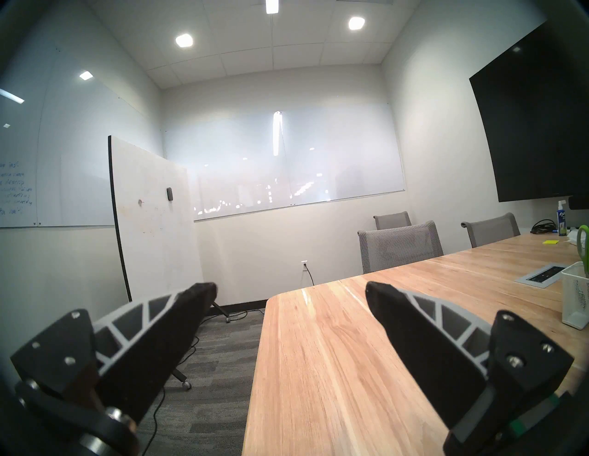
distance camera to the spot at pixel (428, 39) (feet): 5.8
the spot at pixel (380, 41) observed depth (feet): 7.7
the spot at pixel (364, 54) z distance from camera (feet): 8.5
